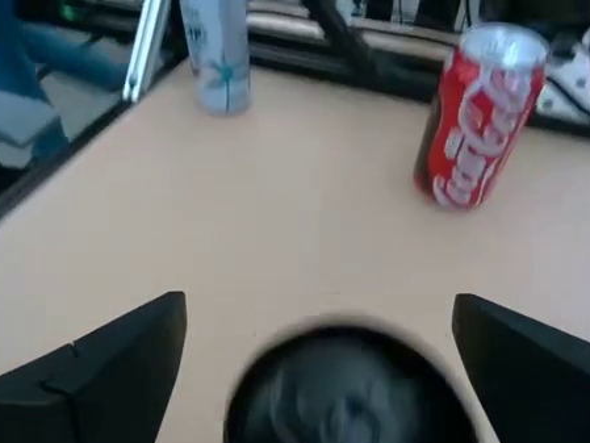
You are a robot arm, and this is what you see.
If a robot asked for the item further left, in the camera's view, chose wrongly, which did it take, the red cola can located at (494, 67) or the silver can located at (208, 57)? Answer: the red cola can
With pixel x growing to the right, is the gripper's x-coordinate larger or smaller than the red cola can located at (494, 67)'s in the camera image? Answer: smaller
